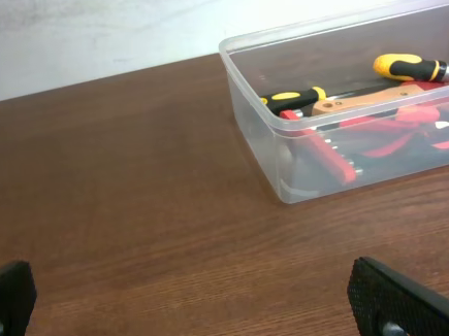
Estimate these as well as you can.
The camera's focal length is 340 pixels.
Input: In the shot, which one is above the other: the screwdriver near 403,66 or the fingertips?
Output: The screwdriver near 403,66 appears above the fingertips in the shot.
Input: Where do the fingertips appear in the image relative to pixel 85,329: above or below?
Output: The fingertips appear above pixel 85,329 in the image.
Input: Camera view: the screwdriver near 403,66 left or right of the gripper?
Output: The screwdriver near 403,66? right.
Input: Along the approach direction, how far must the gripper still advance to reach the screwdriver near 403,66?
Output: About 33.6 centimetres along the axis.
